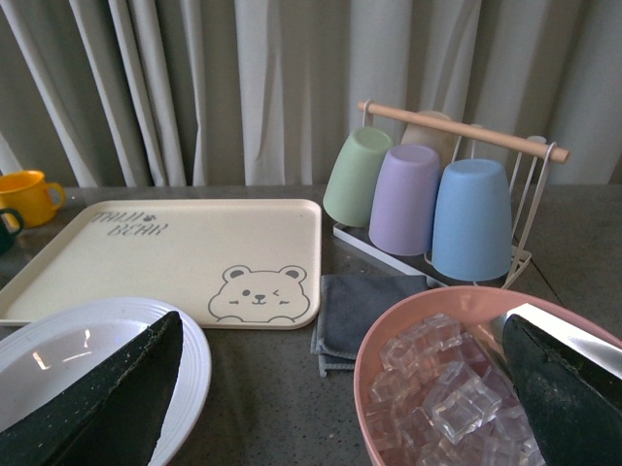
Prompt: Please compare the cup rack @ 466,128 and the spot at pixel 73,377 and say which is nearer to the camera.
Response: The spot at pixel 73,377.

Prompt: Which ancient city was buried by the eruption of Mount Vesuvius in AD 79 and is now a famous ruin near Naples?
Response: The city was Pompeii.

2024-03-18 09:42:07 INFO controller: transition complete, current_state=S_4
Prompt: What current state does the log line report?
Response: The log line reports the current state as S_4.

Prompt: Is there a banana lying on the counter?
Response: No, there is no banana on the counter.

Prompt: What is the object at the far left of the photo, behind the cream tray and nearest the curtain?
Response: It is a yellow mug.

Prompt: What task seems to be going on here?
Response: Handling clear, ice-like cubes in a bowl

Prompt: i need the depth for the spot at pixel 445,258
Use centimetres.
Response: 39 cm.

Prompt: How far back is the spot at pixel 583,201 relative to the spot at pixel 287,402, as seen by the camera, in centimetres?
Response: 29 cm.

